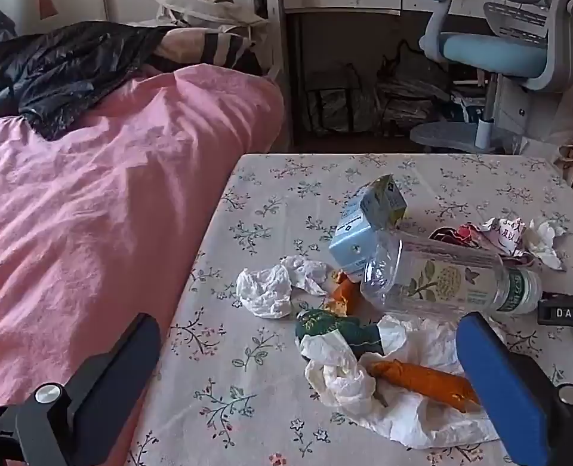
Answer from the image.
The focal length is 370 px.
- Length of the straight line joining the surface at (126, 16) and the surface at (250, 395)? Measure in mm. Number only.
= 1372
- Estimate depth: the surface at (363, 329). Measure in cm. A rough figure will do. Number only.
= 27
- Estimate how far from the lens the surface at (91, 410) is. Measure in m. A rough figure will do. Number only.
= 0.07
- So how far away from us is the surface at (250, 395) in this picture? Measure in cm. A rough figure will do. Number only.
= 25
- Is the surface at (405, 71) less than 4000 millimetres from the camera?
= Yes
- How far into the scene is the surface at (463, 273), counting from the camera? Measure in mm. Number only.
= 237
